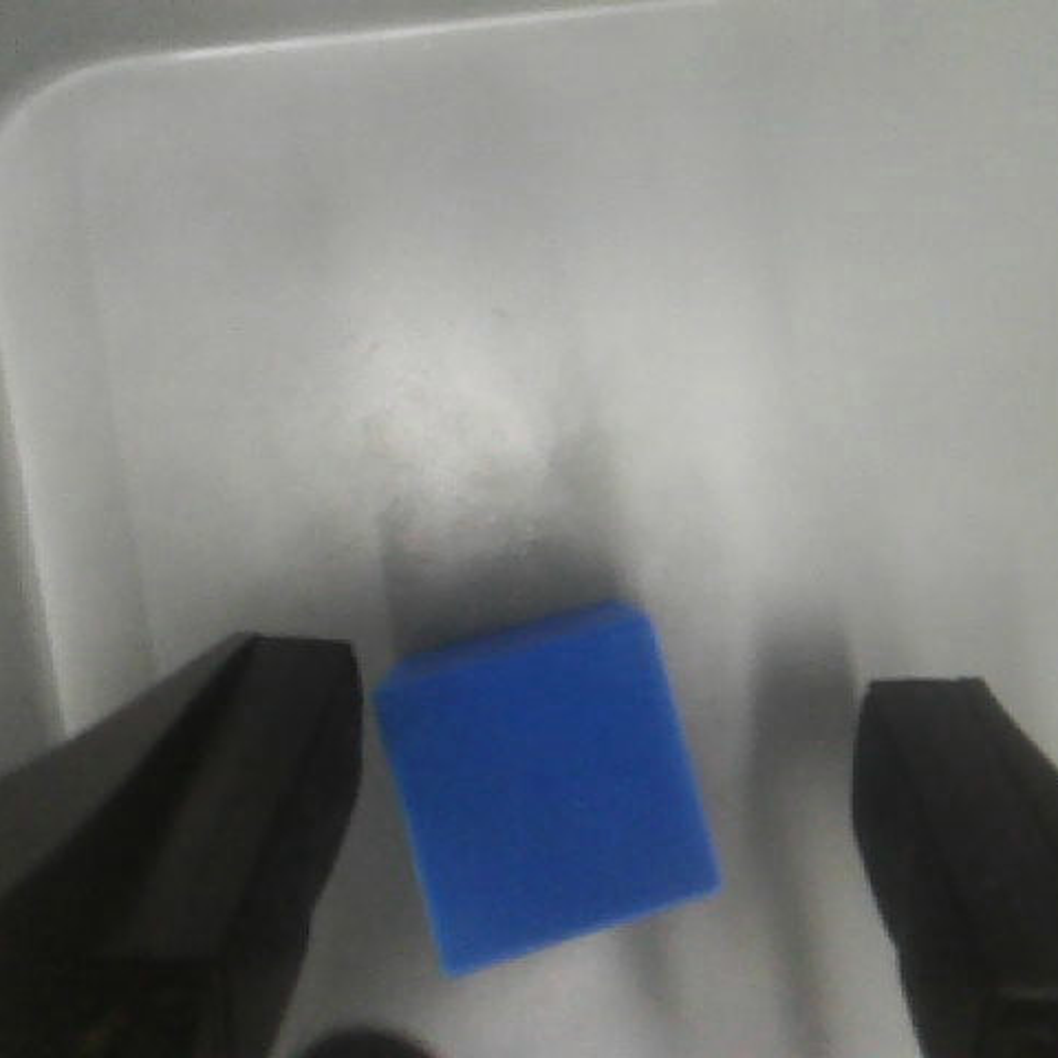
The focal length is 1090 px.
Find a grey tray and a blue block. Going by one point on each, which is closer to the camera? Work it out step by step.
Grey tray: at (16, 331), depth ≈ 16.1 cm
Blue block: at (549, 781), depth ≈ 13.1 cm
Depths: 13.1 < 16.1
Closer: blue block
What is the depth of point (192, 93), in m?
0.162
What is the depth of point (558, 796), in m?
0.131
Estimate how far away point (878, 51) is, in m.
0.165
